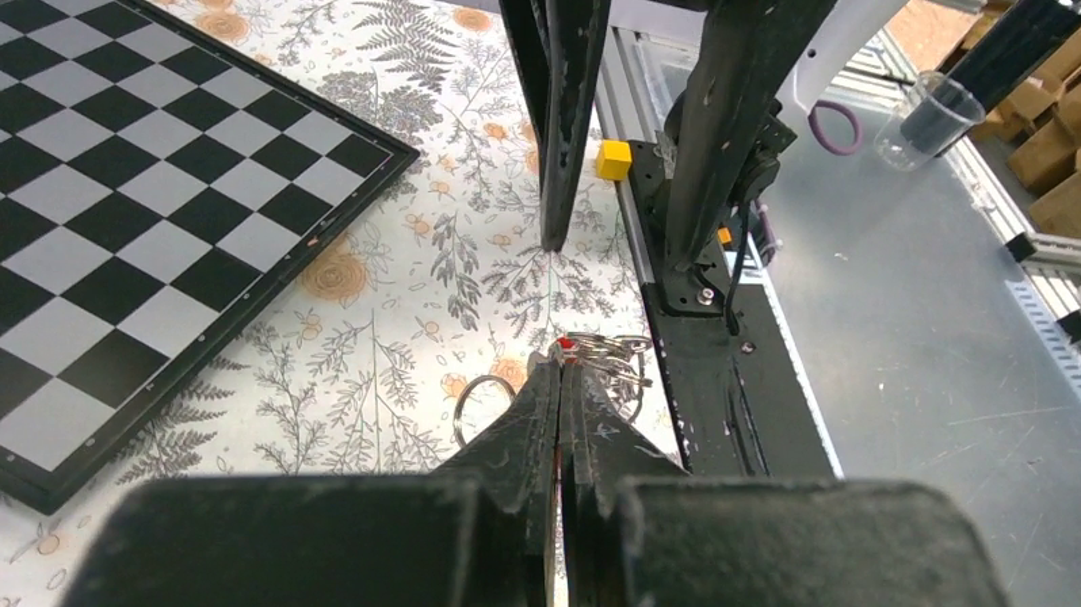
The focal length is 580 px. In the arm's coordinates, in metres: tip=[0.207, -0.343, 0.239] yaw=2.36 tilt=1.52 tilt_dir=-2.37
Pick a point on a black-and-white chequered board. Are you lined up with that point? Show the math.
Black-and-white chequered board: pixel (184, 168)
Going straight down, the gripper lands at: (461, 566)
Offset right in the image ~ -0.216 m
Offset up in the image ~ 0.230 m
Image right, in the arm's axes = (cos(yaw), sin(yaw)) = (cos(2.36), sin(2.36)) = (-0.710, 0.704)
Image up, in the arm's axes = (-sin(yaw), cos(yaw)) = (-0.704, -0.710)
Move = offset right * image right + offset up * image up = -0.216 * (-0.710, 0.704) + 0.230 * (-0.704, -0.710) = (-0.009, -0.315) m
Goal = tip + move = (0.207, -0.343) + (-0.009, -0.315) = (0.198, -0.658) m
Length of the move = sqrt((-0.009)**2 + (-0.315)**2) = 0.315 m
Lined up (within 0.02 m)? 0.315 >= 0.02, so no
